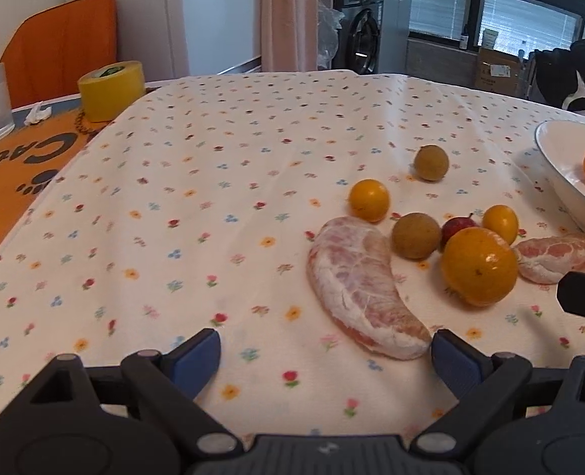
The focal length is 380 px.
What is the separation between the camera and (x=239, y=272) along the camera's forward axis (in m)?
0.192

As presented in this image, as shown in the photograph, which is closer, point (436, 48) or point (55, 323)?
point (55, 323)

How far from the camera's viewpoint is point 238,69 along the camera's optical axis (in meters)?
1.009

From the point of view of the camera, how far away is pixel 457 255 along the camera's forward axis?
163mm

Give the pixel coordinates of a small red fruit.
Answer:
(457, 227)

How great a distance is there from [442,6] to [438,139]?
8.546 feet

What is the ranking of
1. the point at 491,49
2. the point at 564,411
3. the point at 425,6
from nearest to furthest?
the point at 564,411, the point at 491,49, the point at 425,6

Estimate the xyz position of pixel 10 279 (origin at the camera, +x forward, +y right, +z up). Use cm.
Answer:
(18.7, -18.0, -2.5)

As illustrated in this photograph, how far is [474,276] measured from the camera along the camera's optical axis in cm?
15.7

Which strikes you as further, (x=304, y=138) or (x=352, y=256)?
(x=304, y=138)

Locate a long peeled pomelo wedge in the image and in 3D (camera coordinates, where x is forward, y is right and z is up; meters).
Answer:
(365,293), at (0.162, 0.032, -0.024)

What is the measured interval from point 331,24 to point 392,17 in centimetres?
95.6

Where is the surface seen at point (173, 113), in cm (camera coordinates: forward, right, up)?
(35.1, -12.1, 12.4)

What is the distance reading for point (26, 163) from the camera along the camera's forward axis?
31.5cm

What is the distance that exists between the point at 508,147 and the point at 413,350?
0.833ft

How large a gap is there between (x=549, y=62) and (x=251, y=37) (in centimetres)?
92.4

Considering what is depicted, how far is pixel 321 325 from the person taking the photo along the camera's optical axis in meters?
0.166

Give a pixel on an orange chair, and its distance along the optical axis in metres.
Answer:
(64, 45), 0.779 metres

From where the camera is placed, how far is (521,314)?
0.539 ft

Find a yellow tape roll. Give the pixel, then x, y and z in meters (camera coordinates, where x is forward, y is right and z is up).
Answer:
(112, 89), at (0.356, -0.202, 0.162)

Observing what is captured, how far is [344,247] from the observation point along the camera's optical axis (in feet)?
0.602
